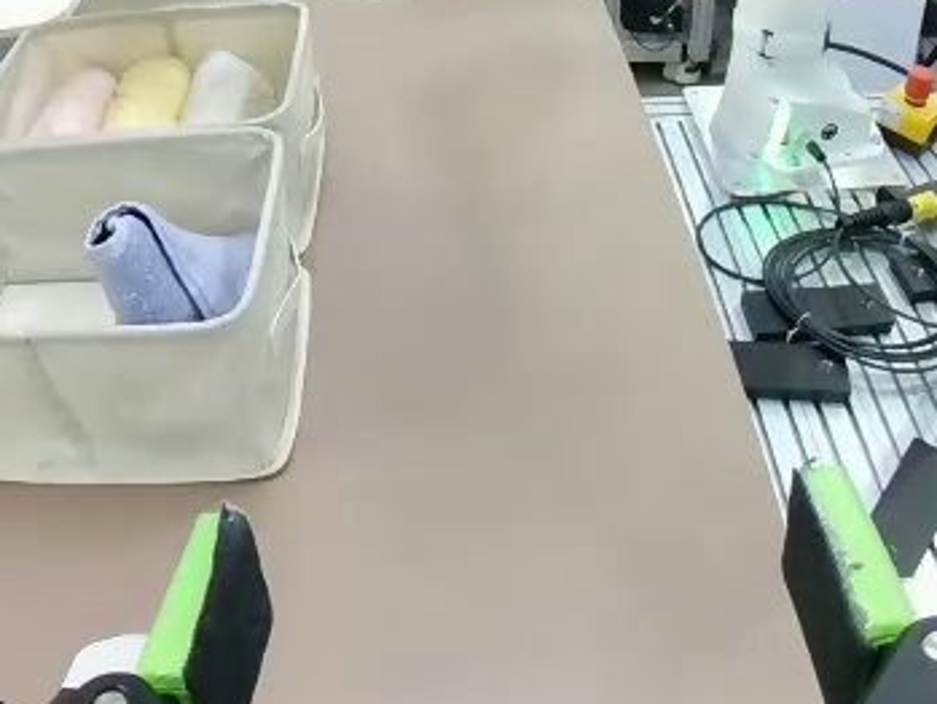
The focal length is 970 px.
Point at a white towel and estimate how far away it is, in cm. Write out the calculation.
Pixel: (229, 79)
Edges: (191, 87), (269, 87)
Size in pixels = 269 - 191 = 78 px
Actual size ≈ 7.7 cm
Distance = focal length * actual size / size in pixels = 970 * 7.7 / 78 = 95.8 cm
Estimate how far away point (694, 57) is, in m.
2.77
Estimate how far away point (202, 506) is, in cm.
61.3
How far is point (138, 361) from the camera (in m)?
0.56
